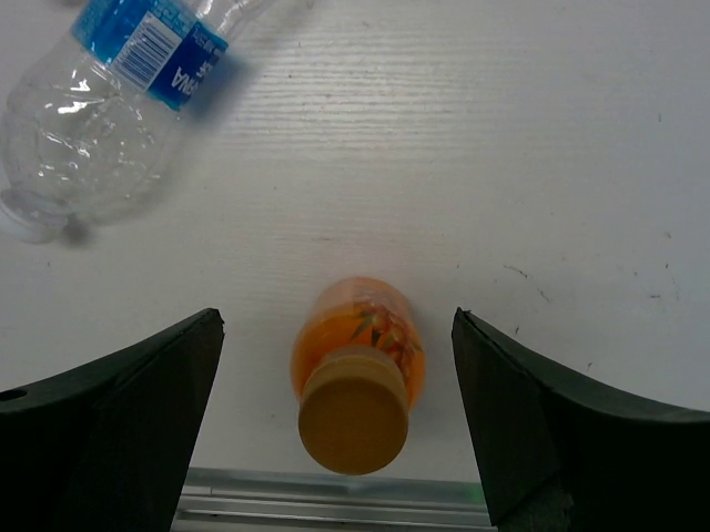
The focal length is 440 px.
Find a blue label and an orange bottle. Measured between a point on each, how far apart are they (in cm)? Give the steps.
Blue label: pixel (153, 43), depth ≈ 18.9 cm
Orange bottle: pixel (358, 362), depth ≈ 14.6 cm
Difference across the image ≈ 15.9 cm
Depth difference = 18.9 − 14.6 = 4.3 cm
Straight-line distance = √(difference across the image² + depth difference²) = √(15.9² + 4.3²) = 16.5 cm
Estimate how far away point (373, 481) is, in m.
0.287
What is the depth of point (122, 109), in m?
0.247
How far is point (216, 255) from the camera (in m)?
0.261
